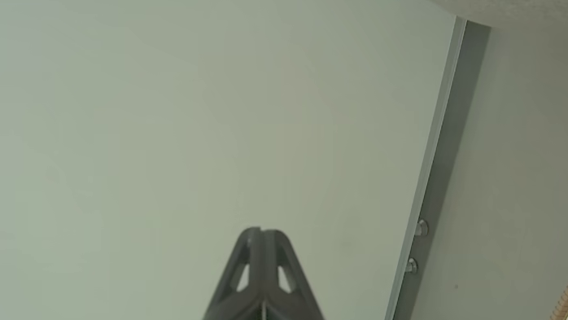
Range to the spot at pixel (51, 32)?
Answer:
23 inches.
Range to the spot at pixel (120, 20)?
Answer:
23 inches.
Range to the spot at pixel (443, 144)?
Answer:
33 inches.
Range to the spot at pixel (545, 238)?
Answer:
23 inches.
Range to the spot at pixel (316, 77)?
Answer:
26 inches.
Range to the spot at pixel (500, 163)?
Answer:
27 inches.
